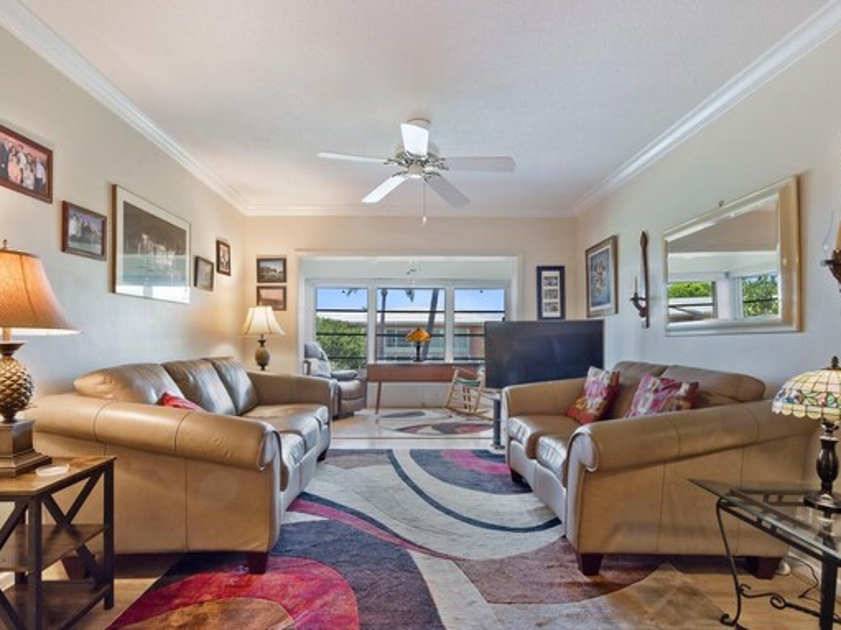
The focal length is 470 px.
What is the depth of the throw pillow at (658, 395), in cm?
240.2
